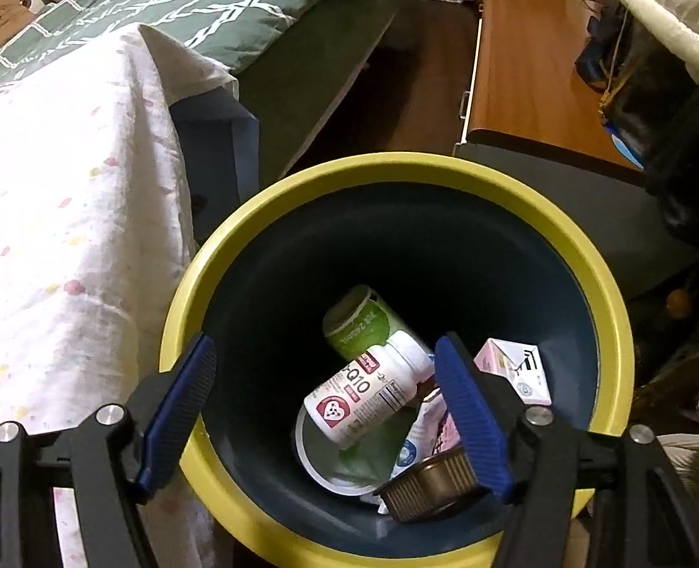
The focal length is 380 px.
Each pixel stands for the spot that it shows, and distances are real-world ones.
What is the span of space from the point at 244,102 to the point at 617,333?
29.13 inches

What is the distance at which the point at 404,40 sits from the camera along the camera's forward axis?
182.0cm

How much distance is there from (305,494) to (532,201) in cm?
22.0

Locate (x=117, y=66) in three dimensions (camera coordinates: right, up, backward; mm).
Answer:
(-185, 170, -228)

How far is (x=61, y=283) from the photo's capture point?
0.445 feet

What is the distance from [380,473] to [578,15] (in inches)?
42.45

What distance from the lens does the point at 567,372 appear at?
0.194m

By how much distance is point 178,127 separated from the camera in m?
0.384

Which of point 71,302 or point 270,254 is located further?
point 270,254

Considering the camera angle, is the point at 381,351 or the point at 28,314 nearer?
the point at 28,314

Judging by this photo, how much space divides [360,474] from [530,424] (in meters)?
0.216

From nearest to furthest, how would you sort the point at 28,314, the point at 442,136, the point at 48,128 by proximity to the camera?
the point at 28,314 → the point at 48,128 → the point at 442,136

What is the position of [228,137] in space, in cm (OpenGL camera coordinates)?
(-15.2, 18.2, -43.9)

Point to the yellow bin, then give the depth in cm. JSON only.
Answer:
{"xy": [608, 296], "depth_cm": 16.6}

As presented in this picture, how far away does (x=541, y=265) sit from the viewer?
210 millimetres

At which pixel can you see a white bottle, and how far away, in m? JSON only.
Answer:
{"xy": [371, 390], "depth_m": 0.236}

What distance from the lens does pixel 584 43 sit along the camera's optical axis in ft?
1.872

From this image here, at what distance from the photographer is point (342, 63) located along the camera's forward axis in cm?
104.1

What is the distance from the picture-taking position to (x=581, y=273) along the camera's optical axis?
183mm
